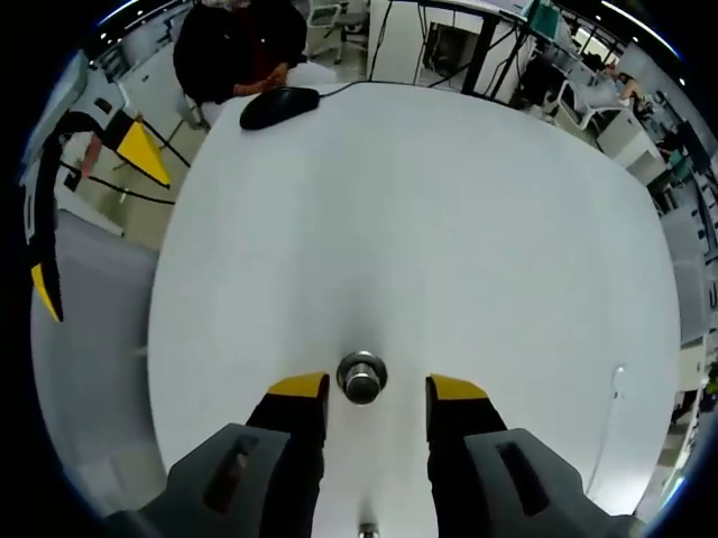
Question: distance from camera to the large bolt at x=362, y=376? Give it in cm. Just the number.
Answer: 10.8

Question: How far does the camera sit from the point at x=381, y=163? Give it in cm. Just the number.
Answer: 22.5

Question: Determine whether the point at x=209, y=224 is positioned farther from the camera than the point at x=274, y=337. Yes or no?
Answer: Yes

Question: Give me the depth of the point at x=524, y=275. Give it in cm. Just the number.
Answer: 19.5

